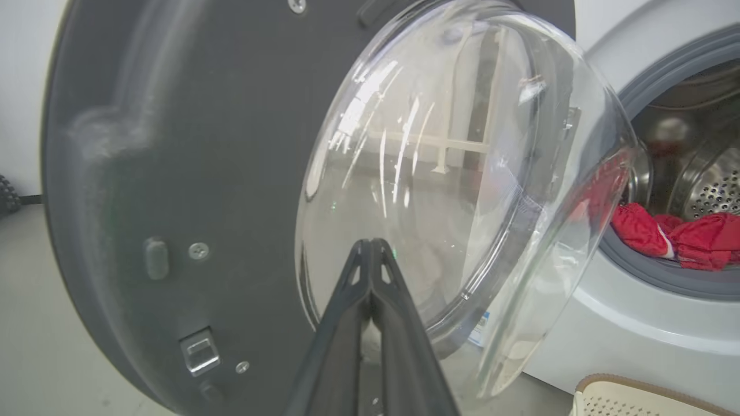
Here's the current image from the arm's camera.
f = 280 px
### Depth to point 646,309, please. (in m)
~0.401 metres

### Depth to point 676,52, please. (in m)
~0.282 metres

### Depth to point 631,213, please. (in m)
~0.424 metres

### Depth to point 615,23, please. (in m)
~0.279 metres

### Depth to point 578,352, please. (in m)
~0.472 metres

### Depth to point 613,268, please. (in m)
~0.405 metres

